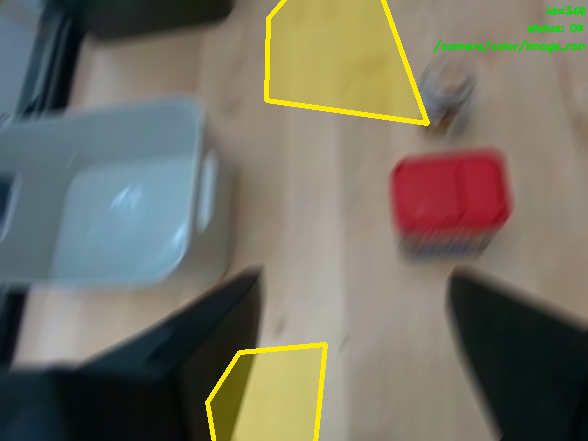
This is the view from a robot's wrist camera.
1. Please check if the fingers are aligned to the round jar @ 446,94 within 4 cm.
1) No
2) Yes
1
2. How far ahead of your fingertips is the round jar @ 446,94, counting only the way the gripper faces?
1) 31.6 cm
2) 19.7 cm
2
